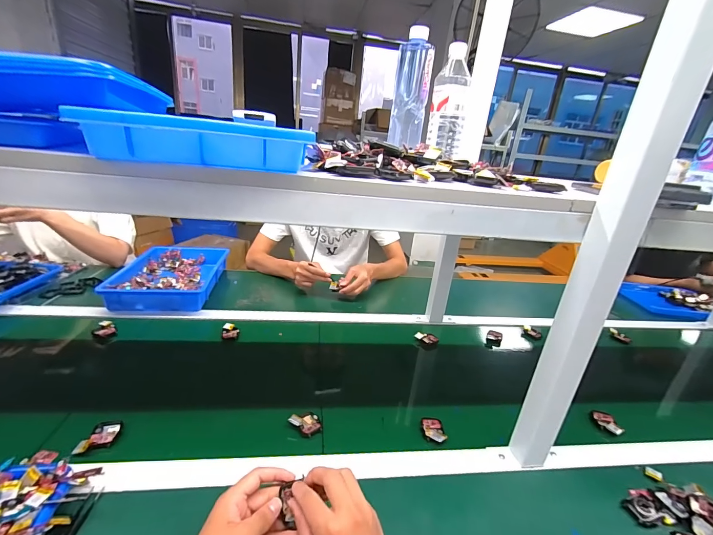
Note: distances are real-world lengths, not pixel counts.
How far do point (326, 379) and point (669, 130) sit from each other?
1.14 metres

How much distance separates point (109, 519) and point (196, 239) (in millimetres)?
2367

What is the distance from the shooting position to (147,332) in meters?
0.76

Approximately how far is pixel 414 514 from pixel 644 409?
115.9cm

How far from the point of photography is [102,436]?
0.48 m

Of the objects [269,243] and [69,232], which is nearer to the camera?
[69,232]

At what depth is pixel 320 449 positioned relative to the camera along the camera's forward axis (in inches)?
20.41

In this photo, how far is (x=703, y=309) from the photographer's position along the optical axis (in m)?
1.06

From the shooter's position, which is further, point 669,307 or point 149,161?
point 669,307

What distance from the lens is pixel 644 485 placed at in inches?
19.59

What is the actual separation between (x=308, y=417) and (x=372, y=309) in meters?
0.72

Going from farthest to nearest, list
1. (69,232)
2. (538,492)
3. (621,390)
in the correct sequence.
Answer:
(621,390) > (69,232) > (538,492)

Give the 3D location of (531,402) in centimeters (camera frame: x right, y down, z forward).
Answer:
(26.4, 20.2, 49.4)

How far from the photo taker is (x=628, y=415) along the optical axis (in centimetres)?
117.4

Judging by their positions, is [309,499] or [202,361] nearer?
[309,499]

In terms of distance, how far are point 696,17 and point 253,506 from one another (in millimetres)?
659

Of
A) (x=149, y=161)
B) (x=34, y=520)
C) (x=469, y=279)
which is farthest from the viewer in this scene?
(x=469, y=279)

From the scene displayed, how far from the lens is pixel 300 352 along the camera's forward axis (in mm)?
1249

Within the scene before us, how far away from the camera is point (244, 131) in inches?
12.49

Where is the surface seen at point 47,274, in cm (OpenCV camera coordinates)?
(-82.5, 1.8, 87.7)

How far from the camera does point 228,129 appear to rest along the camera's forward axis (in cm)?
31.6

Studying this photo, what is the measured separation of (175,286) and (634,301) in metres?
1.51

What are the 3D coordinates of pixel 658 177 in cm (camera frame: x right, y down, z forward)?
(32.8, -9.8, 35.6)
